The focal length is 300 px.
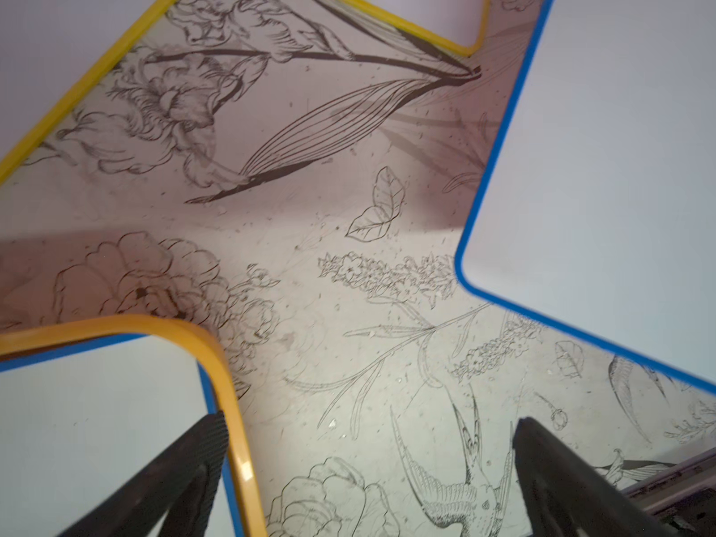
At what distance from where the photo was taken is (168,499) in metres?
0.072

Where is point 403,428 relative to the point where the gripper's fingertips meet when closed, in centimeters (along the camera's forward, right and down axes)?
(16.7, 3.5, 8.1)

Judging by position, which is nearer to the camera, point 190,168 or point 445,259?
point 190,168

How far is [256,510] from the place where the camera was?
0.165 meters

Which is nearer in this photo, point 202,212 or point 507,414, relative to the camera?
point 202,212

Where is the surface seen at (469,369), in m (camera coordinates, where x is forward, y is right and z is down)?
(0.277, 0.104, 0.088)

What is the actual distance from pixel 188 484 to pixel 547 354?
1.063 feet

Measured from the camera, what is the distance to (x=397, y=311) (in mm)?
259

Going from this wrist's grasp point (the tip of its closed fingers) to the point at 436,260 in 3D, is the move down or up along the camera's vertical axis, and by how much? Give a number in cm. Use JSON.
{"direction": "up", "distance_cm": 5.6}

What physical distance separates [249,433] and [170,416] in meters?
0.055

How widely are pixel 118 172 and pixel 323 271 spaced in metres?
0.150

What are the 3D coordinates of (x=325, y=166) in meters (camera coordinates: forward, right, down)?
(0.240, -0.025, -0.076)

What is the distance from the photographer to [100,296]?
0.682ft

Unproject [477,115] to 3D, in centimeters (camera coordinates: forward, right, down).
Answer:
(27.2, 11.1, -13.3)

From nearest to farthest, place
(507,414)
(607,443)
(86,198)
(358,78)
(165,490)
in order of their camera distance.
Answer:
1. (165,490)
2. (86,198)
3. (358,78)
4. (507,414)
5. (607,443)

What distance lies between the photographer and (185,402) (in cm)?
22.1

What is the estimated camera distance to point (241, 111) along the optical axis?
225mm

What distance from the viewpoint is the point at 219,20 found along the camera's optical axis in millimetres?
219

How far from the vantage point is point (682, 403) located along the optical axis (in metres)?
0.351

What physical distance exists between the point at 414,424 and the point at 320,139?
0.786 ft

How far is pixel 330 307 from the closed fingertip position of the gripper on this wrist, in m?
0.153

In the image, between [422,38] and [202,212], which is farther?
[422,38]

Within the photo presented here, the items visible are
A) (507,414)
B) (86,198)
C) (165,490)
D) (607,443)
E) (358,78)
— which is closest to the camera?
(165,490)

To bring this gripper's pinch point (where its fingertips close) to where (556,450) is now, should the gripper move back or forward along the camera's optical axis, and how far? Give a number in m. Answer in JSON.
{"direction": "back", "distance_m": 0.021}

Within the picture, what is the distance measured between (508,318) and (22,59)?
15.70 inches

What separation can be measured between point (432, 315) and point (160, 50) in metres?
0.276

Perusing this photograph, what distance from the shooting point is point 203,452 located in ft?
0.282
